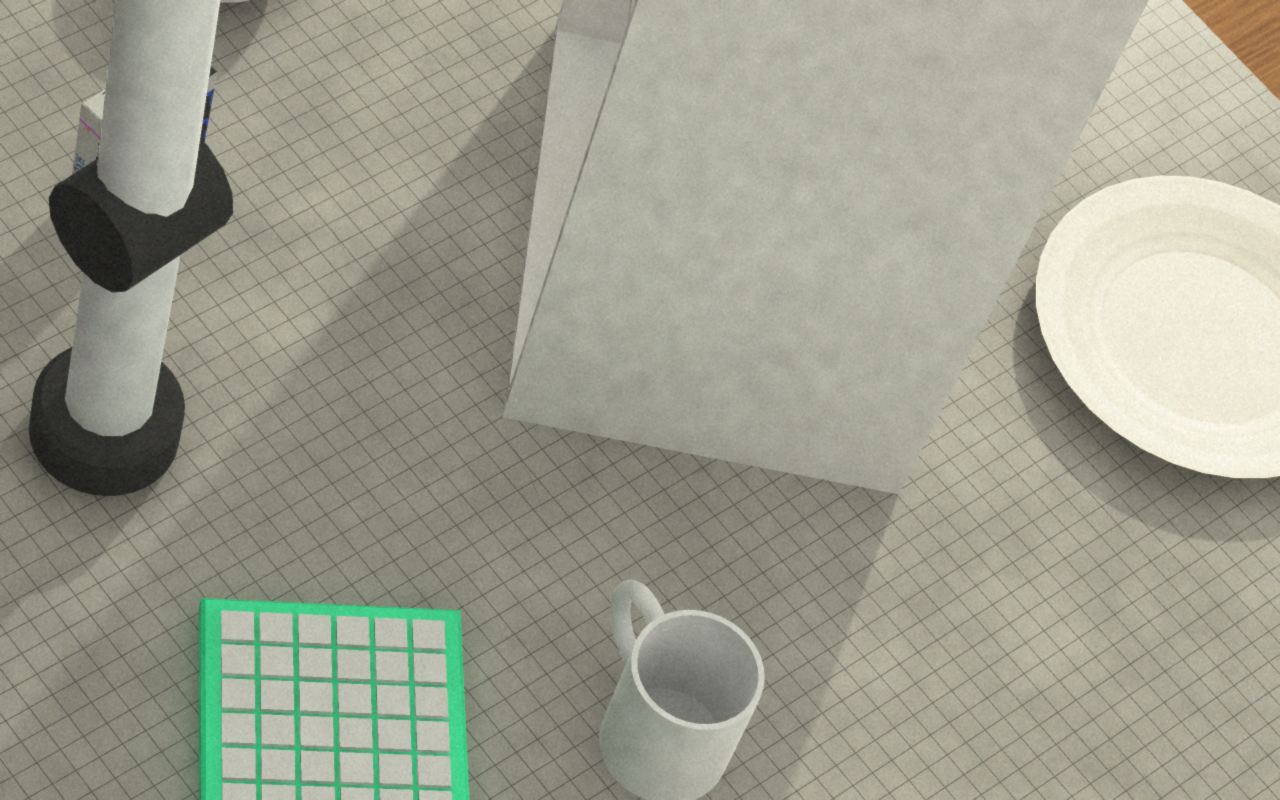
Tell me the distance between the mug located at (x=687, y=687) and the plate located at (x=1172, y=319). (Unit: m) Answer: 0.39 m
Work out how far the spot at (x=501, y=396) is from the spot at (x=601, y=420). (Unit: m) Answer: 0.06 m
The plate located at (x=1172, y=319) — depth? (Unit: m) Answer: 2.03 m
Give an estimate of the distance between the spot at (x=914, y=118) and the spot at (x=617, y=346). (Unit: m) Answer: 0.24 m
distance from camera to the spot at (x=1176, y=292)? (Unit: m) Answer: 2.04 m
